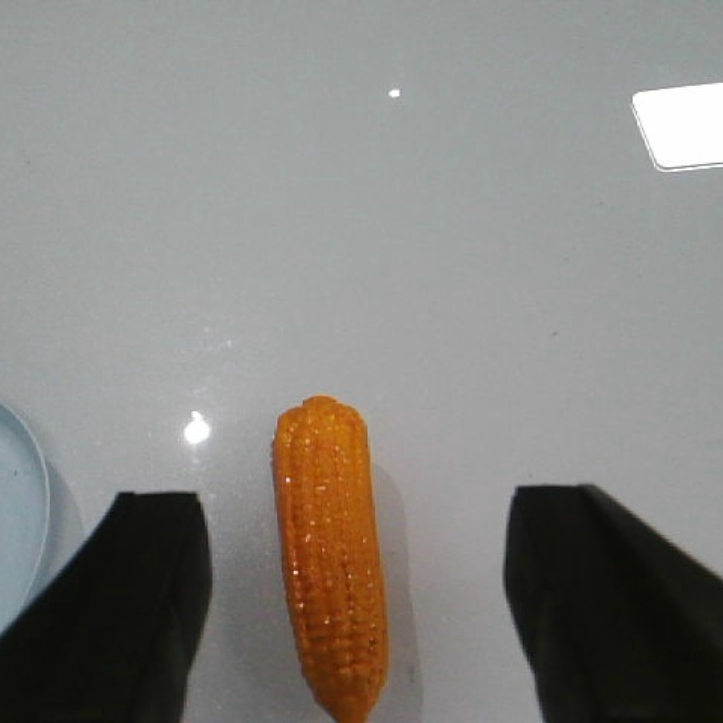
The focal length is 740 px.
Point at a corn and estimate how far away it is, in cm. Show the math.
Position in the image: (321, 451)
Edges: (284, 565), (378, 555)
Apparent size = √((378 - 284)² + (565 - 555)²) = 95 px
Real size ≈ 3.9 cm
Distance from the camera = focal length × real size / apparent size = 740 × 3.9 / 95 = 30.4 cm
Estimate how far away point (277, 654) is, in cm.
32.4
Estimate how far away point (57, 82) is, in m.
0.572
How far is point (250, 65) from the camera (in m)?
0.563
